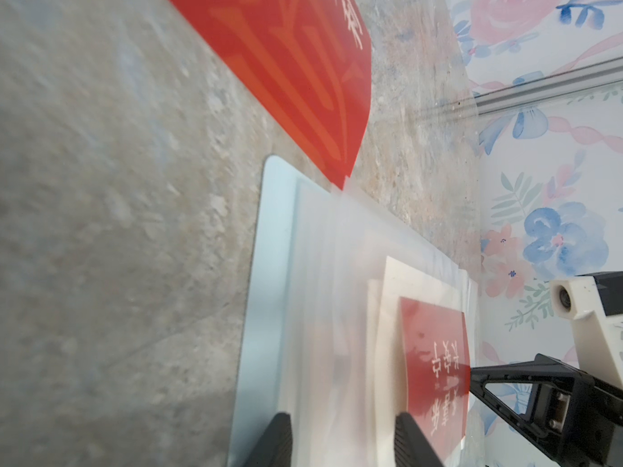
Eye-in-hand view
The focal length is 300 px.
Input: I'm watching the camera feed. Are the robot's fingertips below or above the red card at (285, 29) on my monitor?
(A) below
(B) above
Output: (A)
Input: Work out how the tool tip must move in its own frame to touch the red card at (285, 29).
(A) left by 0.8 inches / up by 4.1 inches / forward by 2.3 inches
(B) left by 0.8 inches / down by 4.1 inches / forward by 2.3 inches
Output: (A)
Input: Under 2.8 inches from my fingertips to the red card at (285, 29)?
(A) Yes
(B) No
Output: (B)
